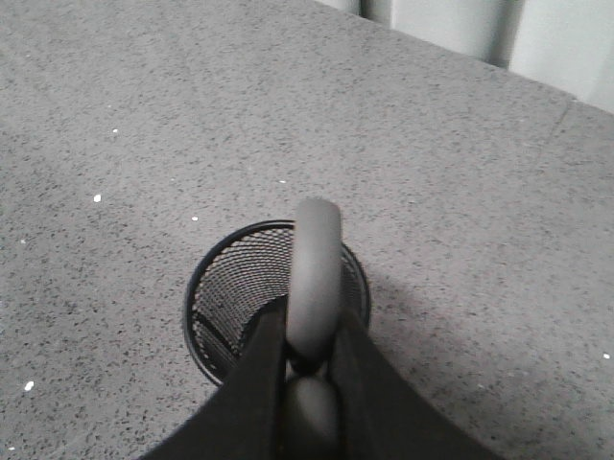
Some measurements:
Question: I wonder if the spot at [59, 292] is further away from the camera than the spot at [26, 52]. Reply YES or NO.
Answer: NO.

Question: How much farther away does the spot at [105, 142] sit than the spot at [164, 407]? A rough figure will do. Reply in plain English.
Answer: The depth gap between the spot at [164, 407] and the farther spot at [105, 142] is 118 mm.

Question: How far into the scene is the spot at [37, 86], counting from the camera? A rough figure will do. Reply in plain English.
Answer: From where the picture was taken, the spot at [37, 86] is about 450 mm away.

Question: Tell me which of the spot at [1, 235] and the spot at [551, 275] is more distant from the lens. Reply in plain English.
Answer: Of the spot at [1, 235] and the spot at [551, 275], the one sitting further away is the spot at [1, 235].

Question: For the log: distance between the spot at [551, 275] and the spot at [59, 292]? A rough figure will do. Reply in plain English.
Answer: From the spot at [551, 275] to the spot at [59, 292] it is 335 mm.

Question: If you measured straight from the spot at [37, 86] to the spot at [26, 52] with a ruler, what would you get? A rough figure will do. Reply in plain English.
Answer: As the crow flies, the spot at [37, 86] to the spot at [26, 52] is 59 mm.

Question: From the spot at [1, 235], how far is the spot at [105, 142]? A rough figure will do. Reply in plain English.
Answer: The 3D distance between the spot at [1, 235] and the spot at [105, 142] comes to 108 mm.

